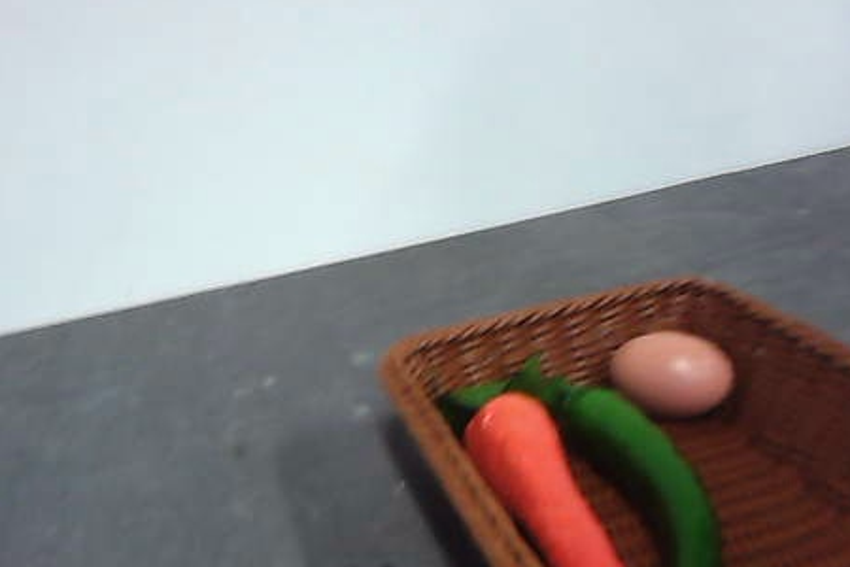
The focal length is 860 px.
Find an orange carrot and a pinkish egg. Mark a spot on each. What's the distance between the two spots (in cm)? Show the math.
Orange carrot: pixel (560, 507), depth: about 34.3 cm
Pinkish egg: pixel (671, 371), depth: about 42.6 cm
Gap in the image plane: about 9.2 cm
Depth gap = 42.6 - 34.3 = 8.3 cm
Total distance = sqrt(gap in the image plane^2 + depth gap^2) = sqrt(9.2^2 + 8.3^2) = 12.4 cm
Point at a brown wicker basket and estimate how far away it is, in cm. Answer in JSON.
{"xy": [813, 556], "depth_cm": 34.5}
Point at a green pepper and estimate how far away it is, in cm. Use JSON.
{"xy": [660, 492], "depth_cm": 35.2}
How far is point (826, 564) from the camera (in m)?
0.339
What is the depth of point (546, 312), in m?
0.463
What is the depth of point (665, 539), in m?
0.349
